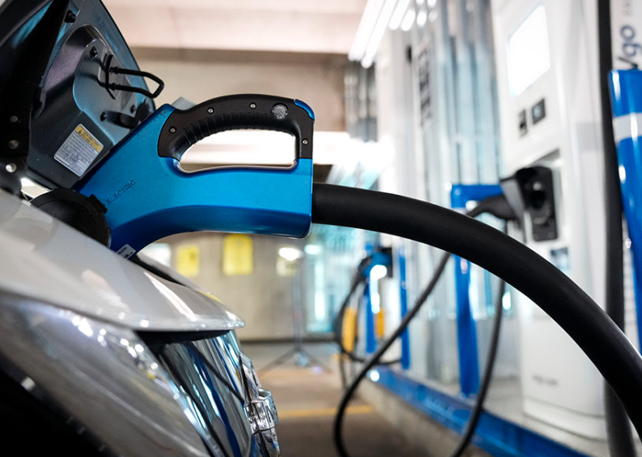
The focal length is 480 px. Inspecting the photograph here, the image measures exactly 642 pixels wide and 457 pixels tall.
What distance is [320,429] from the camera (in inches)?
96.1

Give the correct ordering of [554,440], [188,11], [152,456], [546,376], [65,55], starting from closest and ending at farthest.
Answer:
[152,456]
[65,55]
[554,440]
[546,376]
[188,11]

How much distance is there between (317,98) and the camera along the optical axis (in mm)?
5543

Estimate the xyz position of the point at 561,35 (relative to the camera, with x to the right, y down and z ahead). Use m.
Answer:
(0.67, -0.54, 1.35)

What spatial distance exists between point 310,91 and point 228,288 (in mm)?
6307

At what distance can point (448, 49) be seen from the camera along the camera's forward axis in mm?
2887

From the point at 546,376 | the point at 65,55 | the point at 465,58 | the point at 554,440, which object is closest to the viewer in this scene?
the point at 65,55

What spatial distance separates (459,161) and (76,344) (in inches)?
110

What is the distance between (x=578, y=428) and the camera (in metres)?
1.26

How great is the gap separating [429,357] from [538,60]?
69.9 inches

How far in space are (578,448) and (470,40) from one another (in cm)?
252

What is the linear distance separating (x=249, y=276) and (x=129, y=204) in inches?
411

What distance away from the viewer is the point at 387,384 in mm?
2798

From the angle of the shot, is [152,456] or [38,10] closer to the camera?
[152,456]

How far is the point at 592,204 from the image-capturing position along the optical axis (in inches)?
50.2

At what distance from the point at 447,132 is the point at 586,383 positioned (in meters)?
1.84

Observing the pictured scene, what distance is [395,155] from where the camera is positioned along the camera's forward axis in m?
3.42

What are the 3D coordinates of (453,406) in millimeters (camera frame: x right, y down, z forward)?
(516, 692, 1915)

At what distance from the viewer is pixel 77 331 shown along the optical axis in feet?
0.86

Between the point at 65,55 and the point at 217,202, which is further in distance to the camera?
the point at 65,55

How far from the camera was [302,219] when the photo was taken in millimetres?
425

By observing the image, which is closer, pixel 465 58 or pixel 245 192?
pixel 245 192

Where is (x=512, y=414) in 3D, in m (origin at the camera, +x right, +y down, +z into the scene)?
(0.58, 0.57, 1.51)
